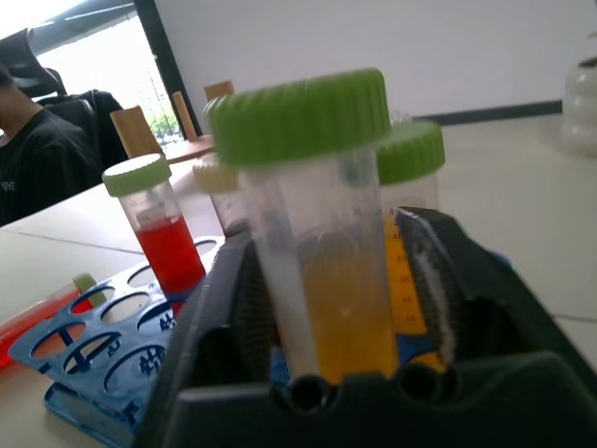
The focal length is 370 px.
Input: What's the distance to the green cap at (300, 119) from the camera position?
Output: around 6.5 cm
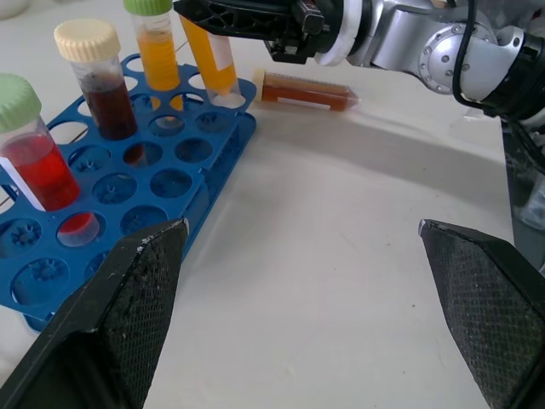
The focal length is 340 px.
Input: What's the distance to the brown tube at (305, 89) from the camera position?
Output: around 34.9 cm
